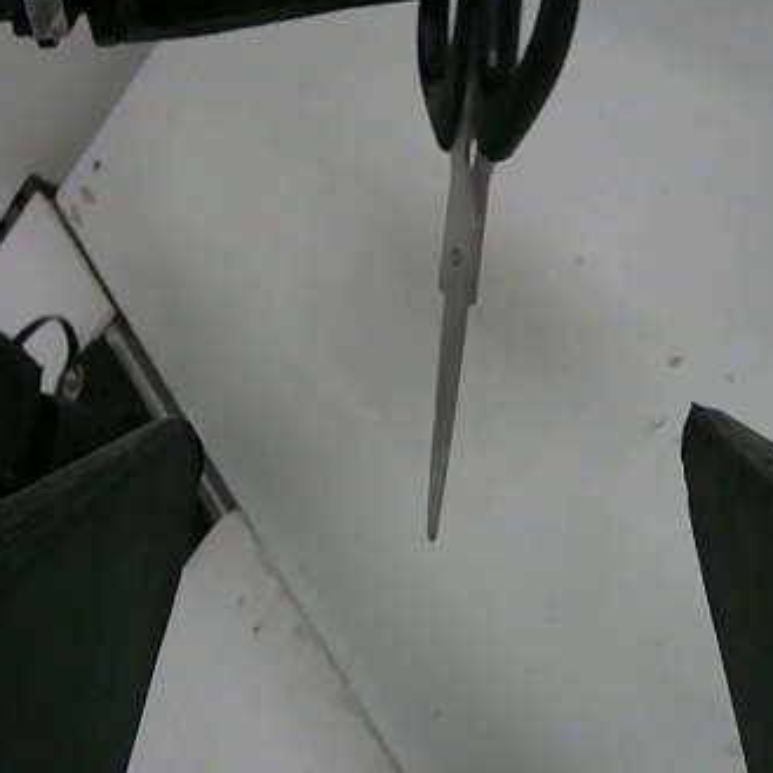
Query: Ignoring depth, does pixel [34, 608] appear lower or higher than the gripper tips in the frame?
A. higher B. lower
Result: B.
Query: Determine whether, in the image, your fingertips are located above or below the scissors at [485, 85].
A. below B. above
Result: A.
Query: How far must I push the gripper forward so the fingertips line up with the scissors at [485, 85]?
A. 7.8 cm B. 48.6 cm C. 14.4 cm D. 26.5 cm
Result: A.
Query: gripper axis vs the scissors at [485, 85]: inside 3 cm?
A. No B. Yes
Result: B.
